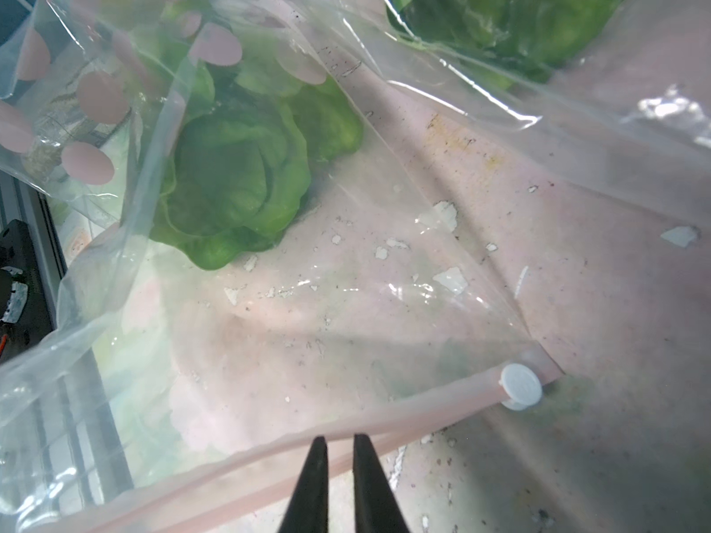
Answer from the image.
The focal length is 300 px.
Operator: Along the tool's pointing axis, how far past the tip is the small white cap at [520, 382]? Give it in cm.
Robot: 3.2 centimetres
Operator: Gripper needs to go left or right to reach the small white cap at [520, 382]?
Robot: right
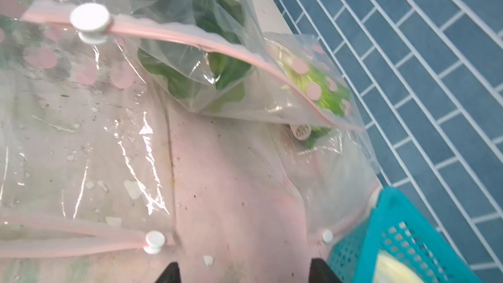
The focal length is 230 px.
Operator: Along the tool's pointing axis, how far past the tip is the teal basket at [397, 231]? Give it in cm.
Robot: 14.0 centimetres
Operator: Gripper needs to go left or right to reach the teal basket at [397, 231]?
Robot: right
